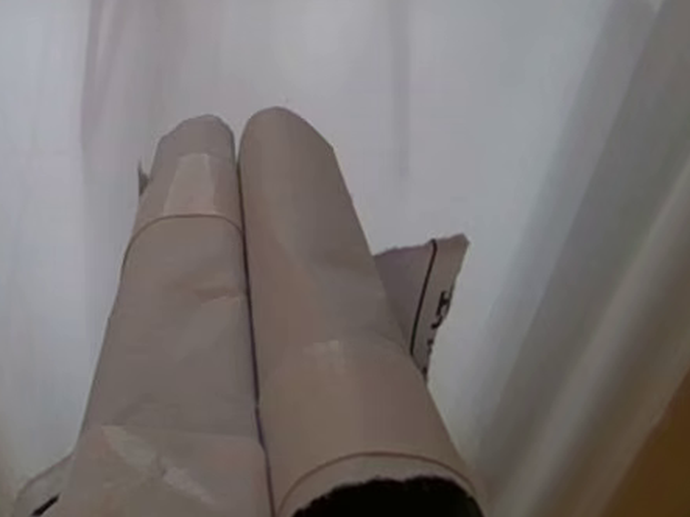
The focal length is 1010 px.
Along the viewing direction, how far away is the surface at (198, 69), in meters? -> It's roughly 0.729 m from the lens.
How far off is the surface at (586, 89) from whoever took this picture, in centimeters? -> It's roughly 81.7 cm from the lens.
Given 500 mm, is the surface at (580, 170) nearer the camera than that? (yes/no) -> No.
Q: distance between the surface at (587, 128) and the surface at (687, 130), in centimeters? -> It's about 10.1 cm.
